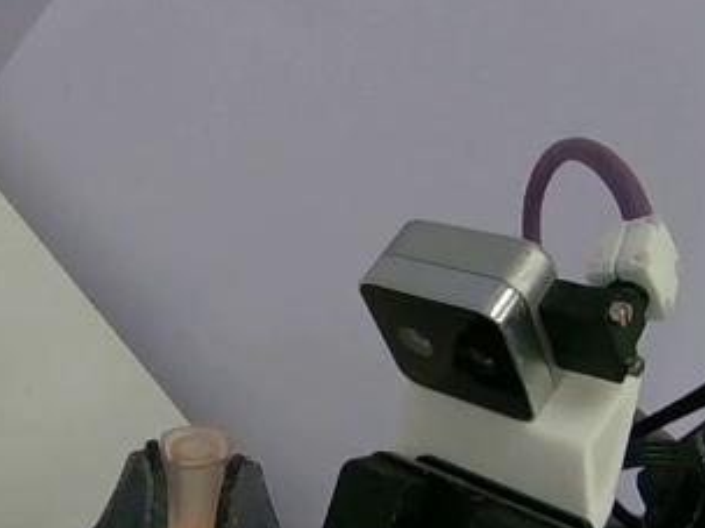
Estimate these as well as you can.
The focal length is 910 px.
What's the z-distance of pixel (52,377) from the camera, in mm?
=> Approx. 707 millimeters
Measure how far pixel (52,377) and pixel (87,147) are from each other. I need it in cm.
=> Approx. 24.2 centimeters
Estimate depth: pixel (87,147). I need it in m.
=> Approx. 0.845 meters
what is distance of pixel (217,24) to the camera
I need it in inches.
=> Approx. 31.0 inches
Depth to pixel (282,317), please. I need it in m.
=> Approx. 0.816 meters
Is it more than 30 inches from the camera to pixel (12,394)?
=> No
